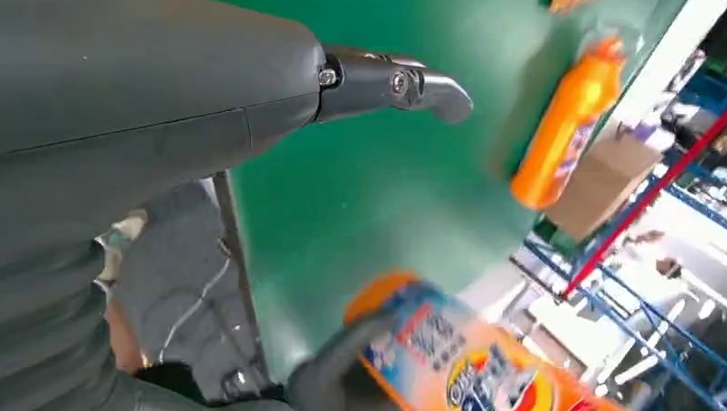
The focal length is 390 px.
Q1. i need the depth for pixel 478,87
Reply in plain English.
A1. The camera is separated from pixel 478,87 by 420 mm.

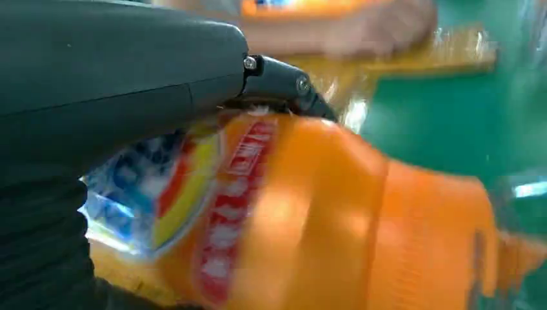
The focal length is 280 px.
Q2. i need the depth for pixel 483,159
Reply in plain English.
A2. The camera is separated from pixel 483,159 by 171 mm.

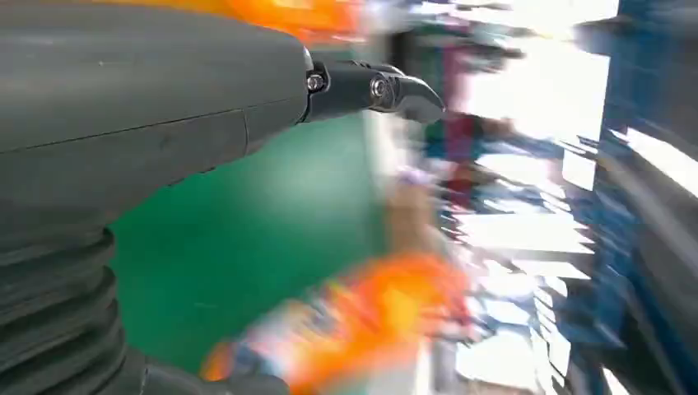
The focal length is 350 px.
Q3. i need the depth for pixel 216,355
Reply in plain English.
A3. The camera is separated from pixel 216,355 by 402 mm.

